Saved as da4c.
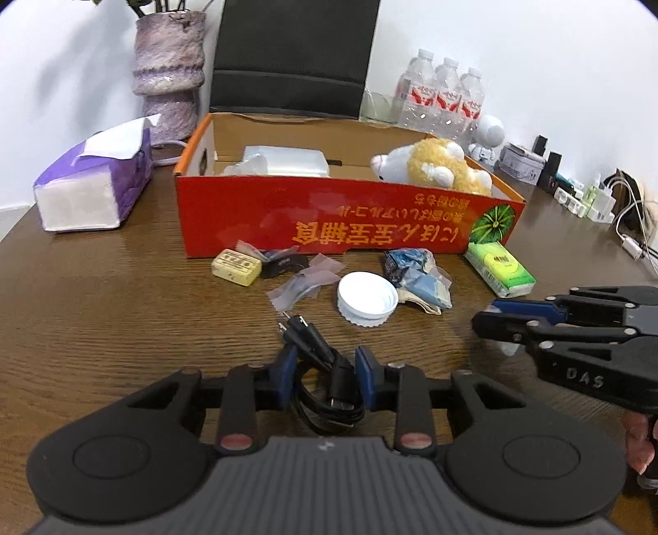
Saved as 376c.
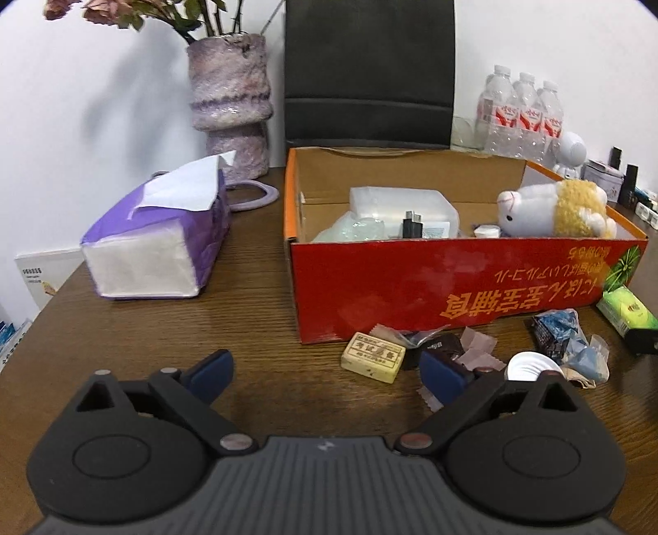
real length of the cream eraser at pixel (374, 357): 3.3 centimetres
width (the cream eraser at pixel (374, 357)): 2.3 centimetres
